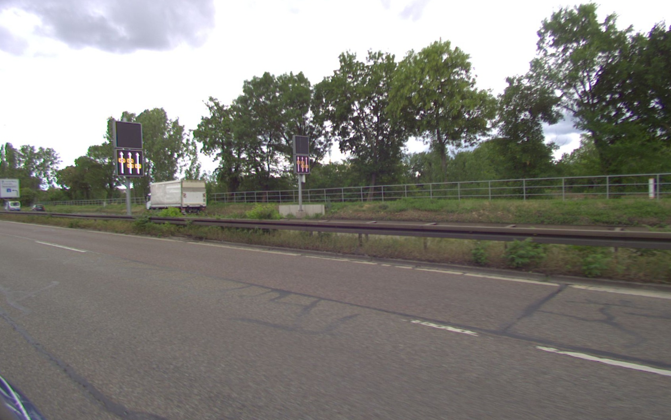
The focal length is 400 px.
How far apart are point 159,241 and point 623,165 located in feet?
85.1

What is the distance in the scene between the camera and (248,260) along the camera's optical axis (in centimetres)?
1071

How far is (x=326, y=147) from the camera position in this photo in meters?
42.2

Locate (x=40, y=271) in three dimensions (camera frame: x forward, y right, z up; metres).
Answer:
(9.69, -7.26, -1.46)

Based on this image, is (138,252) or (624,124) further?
(624,124)

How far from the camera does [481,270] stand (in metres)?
8.28

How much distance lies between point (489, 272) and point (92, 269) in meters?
9.41

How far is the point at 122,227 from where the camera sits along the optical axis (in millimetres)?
20666

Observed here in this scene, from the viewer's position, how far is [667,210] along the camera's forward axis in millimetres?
17834

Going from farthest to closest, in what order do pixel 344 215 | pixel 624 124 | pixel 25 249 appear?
pixel 344 215 > pixel 624 124 > pixel 25 249

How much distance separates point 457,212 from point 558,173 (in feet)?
28.8

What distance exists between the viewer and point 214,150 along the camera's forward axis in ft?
170

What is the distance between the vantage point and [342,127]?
41.1m

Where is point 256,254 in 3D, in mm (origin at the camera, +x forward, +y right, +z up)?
(11998, -2395, -1321)

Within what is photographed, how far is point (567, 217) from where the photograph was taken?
778 inches

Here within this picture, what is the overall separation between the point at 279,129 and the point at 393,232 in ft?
114

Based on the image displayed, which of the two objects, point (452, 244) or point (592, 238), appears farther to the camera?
point (452, 244)

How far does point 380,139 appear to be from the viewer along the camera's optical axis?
132 feet

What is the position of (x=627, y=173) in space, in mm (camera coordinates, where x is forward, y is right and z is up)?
(23768, 17379, 2141)

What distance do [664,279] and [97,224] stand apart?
27.9m

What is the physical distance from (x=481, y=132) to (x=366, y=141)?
40.6 feet

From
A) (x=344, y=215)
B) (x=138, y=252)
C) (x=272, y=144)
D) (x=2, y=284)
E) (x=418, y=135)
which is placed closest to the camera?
(x=2, y=284)

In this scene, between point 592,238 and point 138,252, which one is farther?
point 138,252
